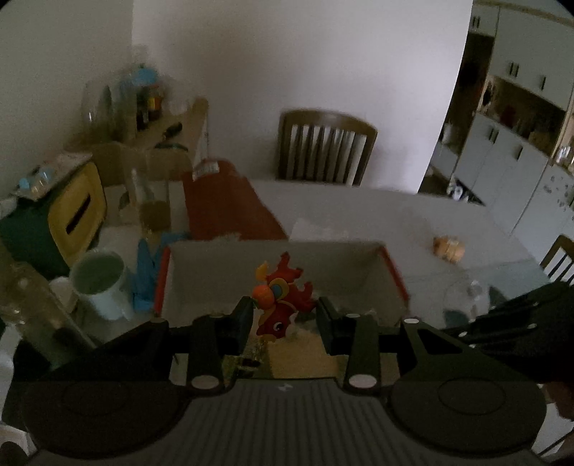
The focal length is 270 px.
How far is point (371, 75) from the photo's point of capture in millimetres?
1036

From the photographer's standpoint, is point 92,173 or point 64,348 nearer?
point 64,348

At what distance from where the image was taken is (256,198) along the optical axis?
1.759 feet

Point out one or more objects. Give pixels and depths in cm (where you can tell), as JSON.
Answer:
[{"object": "box", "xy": [390, 272], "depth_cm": 31.2}, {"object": "red dragon toy", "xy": [281, 301]}]

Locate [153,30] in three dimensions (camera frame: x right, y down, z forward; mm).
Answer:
(-526, -839, 732)

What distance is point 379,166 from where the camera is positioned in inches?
55.01

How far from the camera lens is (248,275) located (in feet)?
1.109

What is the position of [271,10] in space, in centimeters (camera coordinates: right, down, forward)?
(-5.4, -91.9, 78.7)

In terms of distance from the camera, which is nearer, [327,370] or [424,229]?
[327,370]

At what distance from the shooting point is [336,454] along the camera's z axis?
0.121 feet

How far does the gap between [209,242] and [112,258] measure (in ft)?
0.502

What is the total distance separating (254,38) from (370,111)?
2.131ft

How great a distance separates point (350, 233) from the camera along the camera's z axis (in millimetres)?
522

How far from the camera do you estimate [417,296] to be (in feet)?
1.370

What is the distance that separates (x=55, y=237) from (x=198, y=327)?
0.349 m

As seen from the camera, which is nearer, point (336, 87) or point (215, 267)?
point (215, 267)

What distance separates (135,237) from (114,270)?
0.120 m

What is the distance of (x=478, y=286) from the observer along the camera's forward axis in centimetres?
43.2
